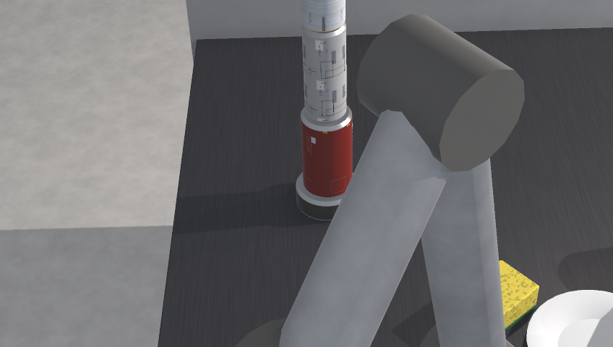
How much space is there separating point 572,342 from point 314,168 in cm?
38.6

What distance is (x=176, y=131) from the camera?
2719mm

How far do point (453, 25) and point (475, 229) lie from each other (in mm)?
923

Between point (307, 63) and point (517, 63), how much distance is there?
52.7 centimetres

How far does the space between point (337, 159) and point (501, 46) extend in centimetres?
49.4

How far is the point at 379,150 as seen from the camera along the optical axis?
29.39 inches

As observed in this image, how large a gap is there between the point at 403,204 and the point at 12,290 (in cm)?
174.6

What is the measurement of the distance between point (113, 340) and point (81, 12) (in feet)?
4.355

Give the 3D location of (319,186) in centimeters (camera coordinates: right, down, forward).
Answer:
(1.8, 1.8, 135.5)

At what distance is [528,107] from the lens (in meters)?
1.562

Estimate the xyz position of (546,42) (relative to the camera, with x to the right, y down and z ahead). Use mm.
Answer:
(395, -216, 1690)

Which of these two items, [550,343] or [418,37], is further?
[550,343]

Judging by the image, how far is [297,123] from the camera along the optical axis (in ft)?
5.083

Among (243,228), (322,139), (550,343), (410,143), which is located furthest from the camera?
(243,228)

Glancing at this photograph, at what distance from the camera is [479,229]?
84.6cm

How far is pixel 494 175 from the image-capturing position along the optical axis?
144.8 centimetres

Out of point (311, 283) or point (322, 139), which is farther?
point (322, 139)

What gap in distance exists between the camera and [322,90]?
125.8cm

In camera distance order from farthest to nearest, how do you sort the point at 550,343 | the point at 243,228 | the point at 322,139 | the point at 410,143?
the point at 243,228, the point at 322,139, the point at 550,343, the point at 410,143

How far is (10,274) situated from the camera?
2.345 meters

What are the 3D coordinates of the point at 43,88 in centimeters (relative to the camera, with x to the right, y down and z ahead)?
(-73.5, -23.8, 287.9)

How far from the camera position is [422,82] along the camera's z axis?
726 millimetres
